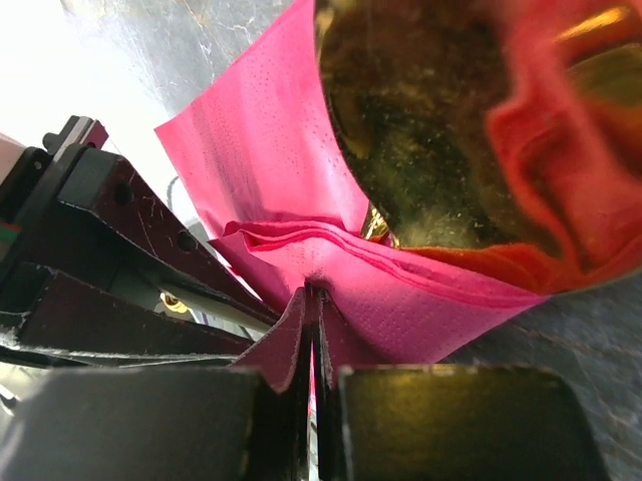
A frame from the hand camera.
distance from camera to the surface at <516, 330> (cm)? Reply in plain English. The range from the camera to the surface at <516, 330> is 7.5 cm.
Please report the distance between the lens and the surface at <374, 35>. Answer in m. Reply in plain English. The surface at <374, 35> has a depth from the camera of 0.062 m.
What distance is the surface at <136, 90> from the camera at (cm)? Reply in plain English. From the viewpoint of this photo, the surface at <136, 90> is 25.9 cm away.
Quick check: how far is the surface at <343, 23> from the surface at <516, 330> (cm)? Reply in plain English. The straight-line distance between the surface at <343, 23> and the surface at <516, 330> is 6.4 cm.
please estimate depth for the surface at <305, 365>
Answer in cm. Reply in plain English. In camera coordinates, the surface at <305, 365> has a depth of 7.8 cm.
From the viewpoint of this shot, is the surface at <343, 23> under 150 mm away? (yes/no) yes
